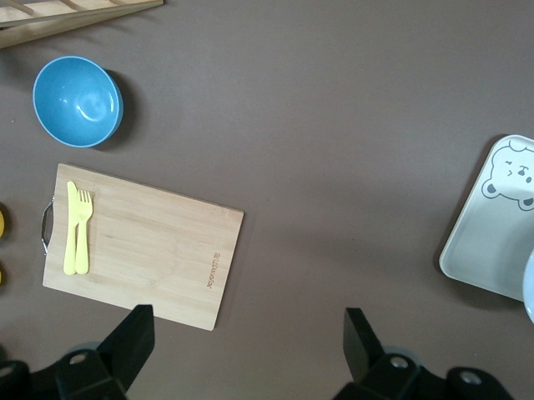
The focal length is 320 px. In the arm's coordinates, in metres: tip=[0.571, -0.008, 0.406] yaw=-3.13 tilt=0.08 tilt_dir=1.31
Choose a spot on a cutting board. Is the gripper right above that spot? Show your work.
Cutting board: at (162, 245)
Going straight down, the gripper lands at: (268, 200)
Gap right in the image ≈ -0.191 m
Gap up in the image ≈ -0.076 m
Image right, in the arm's axes = (cos(yaw), sin(yaw)) = (cos(-3.13), sin(-3.13)) = (-1.000, -0.012)
Image up, in the arm's axes = (-sin(yaw), cos(yaw)) = (0.012, -1.000)
Move = gap right × image right + gap up × image up = -0.191 × (-1.000, -0.012) + (-0.076) × (0.012, -1.000) = (0.190, 0.078) m
New position = tip + move = (0.571, -0.008) + (0.190, 0.078) = (0.761, 0.070) m
Distance to move = √(0.190² + 0.078²) = 0.205 m
Lined up (within 0.02 m)? 0.205 ≥ 0.02, so no
